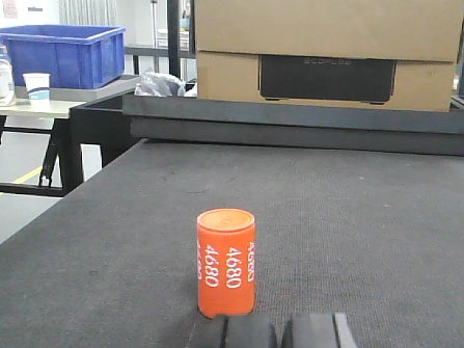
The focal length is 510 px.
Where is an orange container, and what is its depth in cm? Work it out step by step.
Position in the image: (225, 230)
Edges: (197, 263), (253, 263)
Apparent span = 253 - 197 = 56 px
Actual span ≈ 4.3 cm
Distance = focal length · actual span / apparent span = 510 · 4.3 / 56 = 39.2 cm
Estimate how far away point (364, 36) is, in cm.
88.9
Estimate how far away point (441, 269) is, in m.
0.508
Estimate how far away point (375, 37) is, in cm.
88.9
